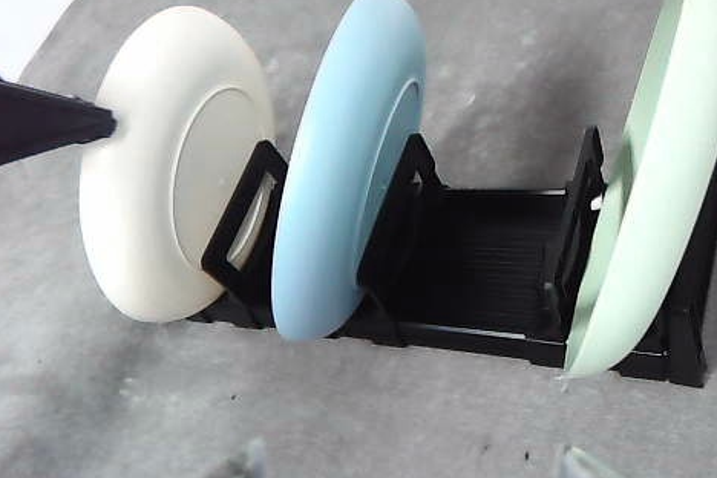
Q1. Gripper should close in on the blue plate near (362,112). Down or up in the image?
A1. up

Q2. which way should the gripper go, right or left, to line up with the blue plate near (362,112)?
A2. left

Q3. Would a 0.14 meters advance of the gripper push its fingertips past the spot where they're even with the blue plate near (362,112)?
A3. no

